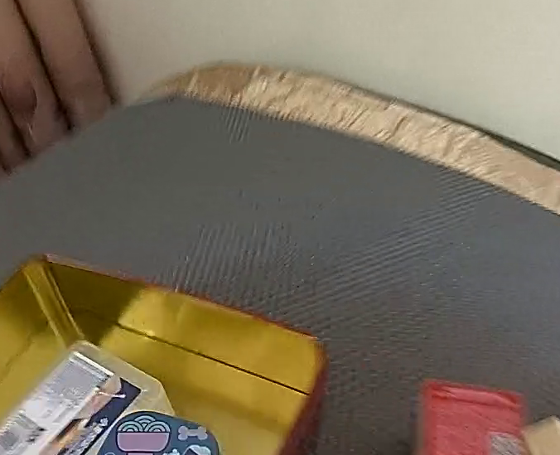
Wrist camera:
What's the range from the camera to the surface at <371, 442>? -> 0.221 metres
Please determine how far apart the surface at <354, 221> and the surface at <103, 236> are. -> 0.178 metres
Depth-wise, the surface at <129, 137> or the surface at <509, 167>: which comes first? -> the surface at <509, 167>
camera to the surface at <182, 408> longer than camera to the surface at <354, 221>? Return a boolean. -> false
Looking at this photo, would you say the surface at <103, 236> is nearer to the camera than the surface at <31, 330>? Return a boolean. -> false
